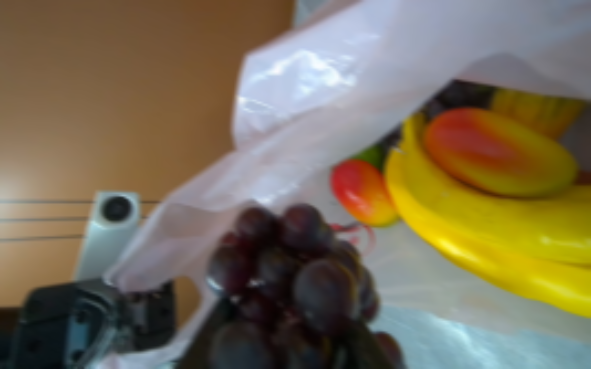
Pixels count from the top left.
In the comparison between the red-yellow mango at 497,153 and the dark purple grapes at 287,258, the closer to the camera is the dark purple grapes.
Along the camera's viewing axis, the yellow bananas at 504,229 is 15 cm out.
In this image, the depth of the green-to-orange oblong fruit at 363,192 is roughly 24 cm.
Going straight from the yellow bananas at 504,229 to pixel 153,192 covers 60 cm.
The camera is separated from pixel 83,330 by 17 cm.
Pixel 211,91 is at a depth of 54 cm.
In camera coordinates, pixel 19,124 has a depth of 40 cm.
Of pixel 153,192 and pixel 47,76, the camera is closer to pixel 47,76.
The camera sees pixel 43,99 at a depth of 40 cm.
